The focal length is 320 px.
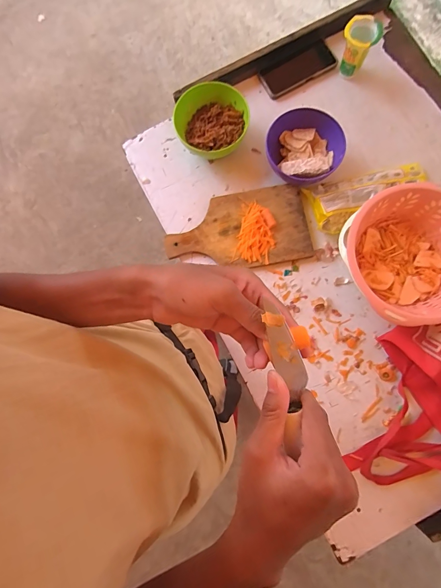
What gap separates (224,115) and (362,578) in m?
1.66

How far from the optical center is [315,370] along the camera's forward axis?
24.73 inches

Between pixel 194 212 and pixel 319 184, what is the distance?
0.877 feet

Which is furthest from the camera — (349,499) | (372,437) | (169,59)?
(169,59)

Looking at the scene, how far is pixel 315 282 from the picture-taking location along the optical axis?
2.151 ft

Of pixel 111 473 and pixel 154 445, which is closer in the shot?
pixel 111 473

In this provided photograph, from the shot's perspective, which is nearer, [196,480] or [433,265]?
[196,480]

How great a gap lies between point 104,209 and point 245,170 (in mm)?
1019

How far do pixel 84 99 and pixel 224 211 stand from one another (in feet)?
4.53

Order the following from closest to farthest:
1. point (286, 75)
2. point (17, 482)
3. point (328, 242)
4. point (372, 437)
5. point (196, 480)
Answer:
point (17, 482) → point (196, 480) → point (372, 437) → point (328, 242) → point (286, 75)

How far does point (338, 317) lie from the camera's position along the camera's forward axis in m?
0.64

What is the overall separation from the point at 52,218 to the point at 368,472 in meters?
1.56

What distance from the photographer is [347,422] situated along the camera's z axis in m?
0.61

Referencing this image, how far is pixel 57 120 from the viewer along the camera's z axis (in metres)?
1.60

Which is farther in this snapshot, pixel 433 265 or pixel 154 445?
pixel 433 265

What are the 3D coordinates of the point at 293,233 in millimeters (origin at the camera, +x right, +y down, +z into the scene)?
(150, -124, 662)

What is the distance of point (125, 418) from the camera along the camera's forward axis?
279mm

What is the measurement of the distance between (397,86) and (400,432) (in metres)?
0.73

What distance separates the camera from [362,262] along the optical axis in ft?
2.05

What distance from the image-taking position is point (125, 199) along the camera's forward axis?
1510mm

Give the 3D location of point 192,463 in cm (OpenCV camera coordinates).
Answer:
(-3.1, 18.4, 34.9)

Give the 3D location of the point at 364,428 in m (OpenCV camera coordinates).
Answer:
(0.270, 0.253, 0.605)

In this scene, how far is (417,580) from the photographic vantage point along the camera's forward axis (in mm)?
1202
